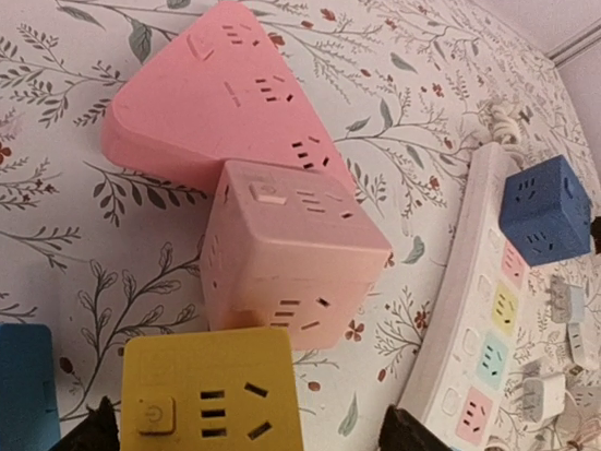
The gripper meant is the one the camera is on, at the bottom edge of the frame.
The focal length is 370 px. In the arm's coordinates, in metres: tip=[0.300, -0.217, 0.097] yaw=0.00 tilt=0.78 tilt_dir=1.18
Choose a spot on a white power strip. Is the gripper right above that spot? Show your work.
White power strip: pixel (454, 392)
Going straight down, the gripper lands at: (246, 429)
Offset right in the picture ≈ 0.155 m
Offset up in the picture ≈ -0.014 m, after correcting for the viewing angle (in raw pixels, the point is above the landing spot)
Picture right, in the arm's axes = (cos(yaw), sin(yaw)) = (cos(0.00), sin(0.00)) = (1.000, 0.000)
Picture up, in the arm's axes = (-sin(yaw), cos(yaw)) = (0.000, 1.000)
Move = offset right * picture right + offset up * picture up = 0.155 * (1.000, 0.000) + (-0.014) * (0.000, 1.000) = (0.155, -0.014) m
Goal = tip + move = (0.300, -0.217) + (0.155, -0.014) = (0.455, -0.231) m
Length of the move = sqrt(0.155^2 + (-0.014)^2) = 0.156 m
Lined up (within 0.02 m)? 0.156 >= 0.02, so no
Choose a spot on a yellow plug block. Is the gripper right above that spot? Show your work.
Yellow plug block: pixel (212, 436)
Going straight down, the gripper lands at: (246, 429)
Offset right in the picture ≈ -0.009 m
Offset up in the picture ≈ -0.003 m
Picture right, in the arm's axes = (cos(yaw), sin(yaw)) = (cos(0.00), sin(0.00)) = (1.000, 0.000)
Picture up, in the arm's axes = (-sin(yaw), cos(yaw)) = (0.000, 1.000)
Move = offset right * picture right + offset up * picture up = -0.009 * (1.000, 0.000) + (-0.003) * (0.000, 1.000) = (-0.009, -0.003) m
Goal = tip + move = (0.300, -0.217) + (-0.009, -0.003) = (0.291, -0.220) m
Length of the move = sqrt((-0.009)^2 + (-0.003)^2) = 0.009 m
Lined up (within 0.02 m)? 0.009 < 0.02, so yes
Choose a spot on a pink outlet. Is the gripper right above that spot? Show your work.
Pink outlet: pixel (216, 97)
Going straight down, the gripper lands at: (246, 429)
Offset right in the picture ≈ 0.000 m
Offset up in the picture ≈ 0.137 m
Picture right, in the arm's axes = (cos(yaw), sin(yaw)) = (cos(0.00), sin(0.00)) = (1.000, 0.000)
Picture up, in the arm's axes = (-sin(yaw), cos(yaw)) = (0.000, 1.000)
Move = offset right * picture right + offset up * picture up = 0.000 * (1.000, 0.000) + 0.137 * (0.000, 1.000) = (0.000, 0.137) m
Goal = tip + move = (0.300, -0.217) + (0.000, 0.137) = (0.300, -0.080) m
Length of the move = sqrt(0.000^2 + 0.137^2) = 0.137 m
Lined up (within 0.02 m)? 0.137 >= 0.02, so no
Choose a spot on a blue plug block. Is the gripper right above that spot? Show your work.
Blue plug block: pixel (547, 204)
Going straight down, the gripper lands at: (246, 429)
Offset right in the picture ≈ 0.225 m
Offset up in the picture ≈ 0.103 m
Picture right, in the arm's axes = (cos(yaw), sin(yaw)) = (cos(0.00), sin(0.00)) = (1.000, 0.000)
Picture up, in the arm's axes = (-sin(yaw), cos(yaw)) = (0.000, 1.000)
Move = offset right * picture right + offset up * picture up = 0.225 * (1.000, 0.000) + 0.103 * (0.000, 1.000) = (0.225, 0.103) m
Goal = tip + move = (0.300, -0.217) + (0.225, 0.103) = (0.525, -0.114) m
Length of the move = sqrt(0.225^2 + 0.103^2) = 0.247 m
Lined up (within 0.02 m)? 0.247 >= 0.02, so no
